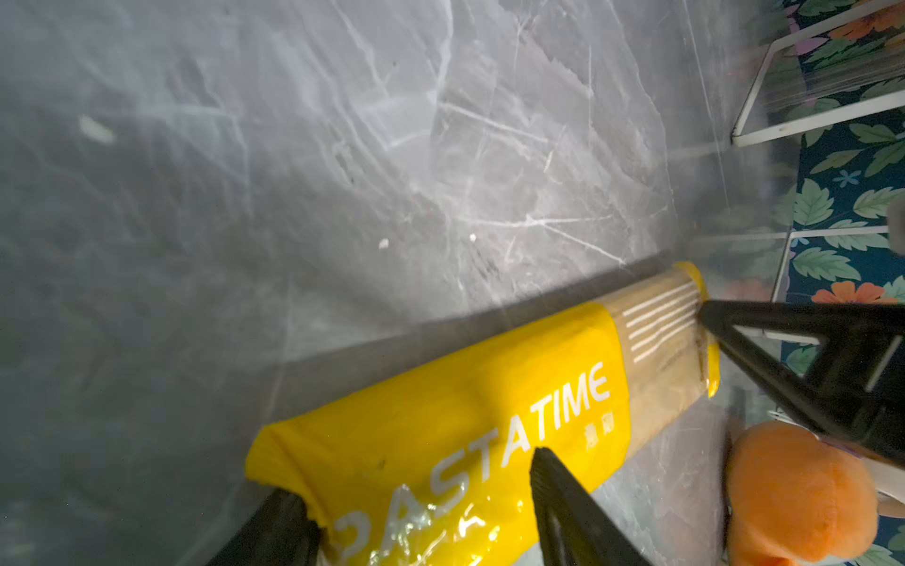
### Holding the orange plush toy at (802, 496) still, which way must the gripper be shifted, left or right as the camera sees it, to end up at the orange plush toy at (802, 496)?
right

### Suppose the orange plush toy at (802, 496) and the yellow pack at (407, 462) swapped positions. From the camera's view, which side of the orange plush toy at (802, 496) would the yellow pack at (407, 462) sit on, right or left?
right

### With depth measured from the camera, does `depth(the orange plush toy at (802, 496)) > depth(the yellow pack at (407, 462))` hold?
yes

